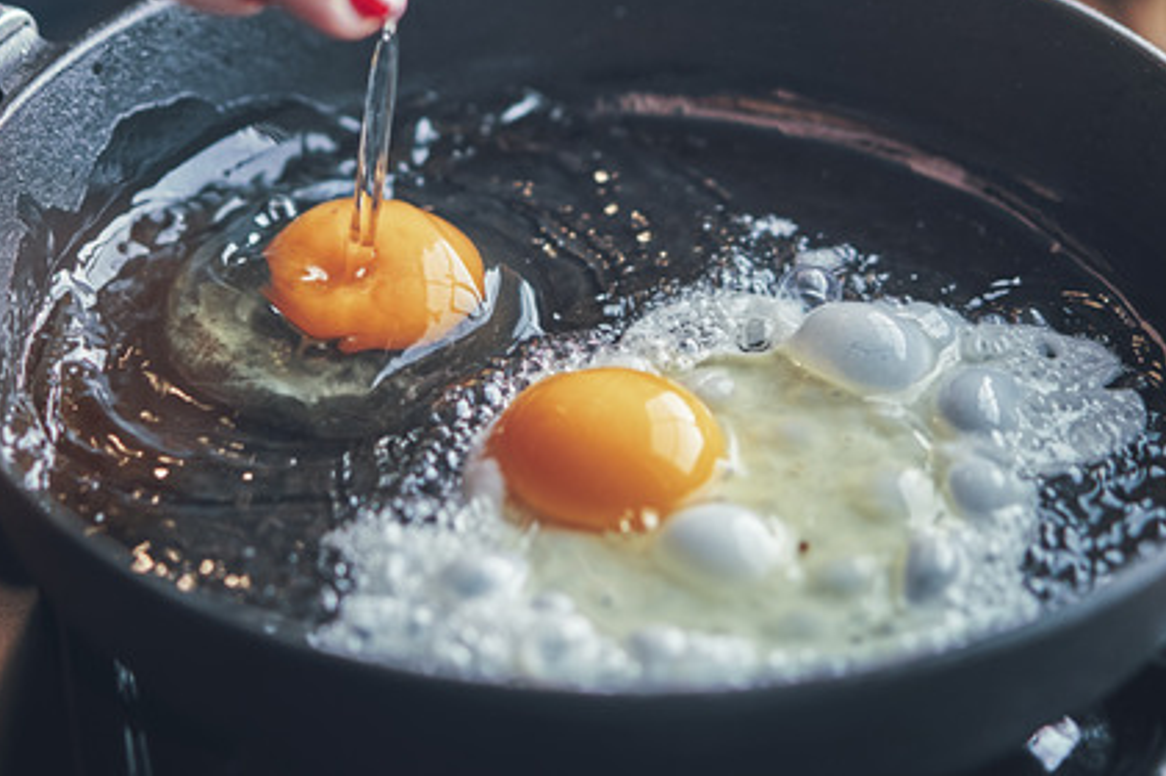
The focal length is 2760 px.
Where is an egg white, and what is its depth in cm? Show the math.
Pixel: (779, 522)
Opposite edges: (314, 638), (1136, 397)
Apparent size = sqrt((1136 - 314)^2 + (638 - 397)^2) = 857 px
True size: about 17.9 cm
Depth = focal length * true size / apparent size = 2760 * 17.9 / 857 = 57.6 cm
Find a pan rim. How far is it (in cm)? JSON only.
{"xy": [1078, 613], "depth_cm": 48.7}
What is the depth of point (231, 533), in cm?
58.4
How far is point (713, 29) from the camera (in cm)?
71.7
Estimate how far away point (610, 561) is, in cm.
57.3
